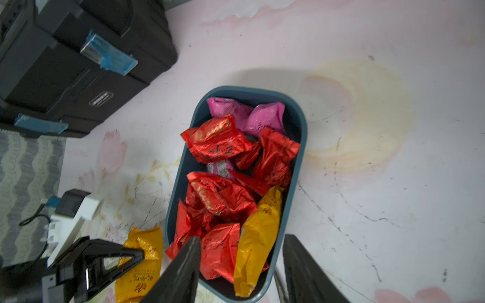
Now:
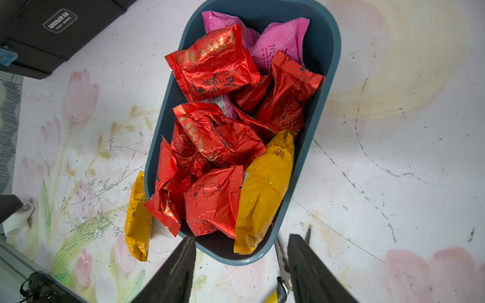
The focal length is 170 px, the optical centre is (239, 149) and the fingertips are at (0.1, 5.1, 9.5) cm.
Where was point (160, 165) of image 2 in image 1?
[178, 223]
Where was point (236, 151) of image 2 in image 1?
[235, 210]
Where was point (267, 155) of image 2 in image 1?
[258, 213]
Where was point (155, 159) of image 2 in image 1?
[173, 216]
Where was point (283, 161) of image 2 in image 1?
[271, 217]
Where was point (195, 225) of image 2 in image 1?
[206, 271]
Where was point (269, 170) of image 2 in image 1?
[259, 226]
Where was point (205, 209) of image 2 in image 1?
[212, 260]
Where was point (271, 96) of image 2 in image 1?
[262, 158]
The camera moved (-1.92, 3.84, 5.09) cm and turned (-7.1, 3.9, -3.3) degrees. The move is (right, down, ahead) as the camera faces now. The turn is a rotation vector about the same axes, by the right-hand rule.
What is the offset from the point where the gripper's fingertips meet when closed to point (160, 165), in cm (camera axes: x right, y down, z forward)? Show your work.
Match in image 1: (178, 223)
Lens distortion: small, but non-square pixels can throw off triangulation
Estimated depth ~ 17.3 cm
Right of the camera = (x - centre x) * depth / focal length = (160 - 239) * 17.3 / 170 = -8.0 cm
Down from the camera = (y - centre y) * depth / focal length = (165 - 149) * 17.3 / 170 = 1.6 cm
From the fingertips = (right, down, depth) - fingertips = (-8.0, 1.6, 17.3) - (0.1, 5.1, 9.5) = (-8.1, -3.5, 7.8) cm
Between the fingers? no
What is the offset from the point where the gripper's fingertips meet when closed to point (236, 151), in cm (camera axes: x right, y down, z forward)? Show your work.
Match in image 1: (235, 210)
Lens distortion: small, but non-square pixels can throw off triangulation
Estimated depth ~ 15.5 cm
Right of the camera = (x - centre x) * depth / focal length = (236 - 239) * 15.5 / 170 = -0.3 cm
Down from the camera = (y - centre y) * depth / focal length = (151 - 149) * 15.5 / 170 = 0.2 cm
From the fingertips = (right, down, depth) - fingertips = (-0.3, 0.2, 15.5) - (0.1, 5.1, 9.5) = (-0.4, -4.9, 6.0) cm
Between the fingers? no
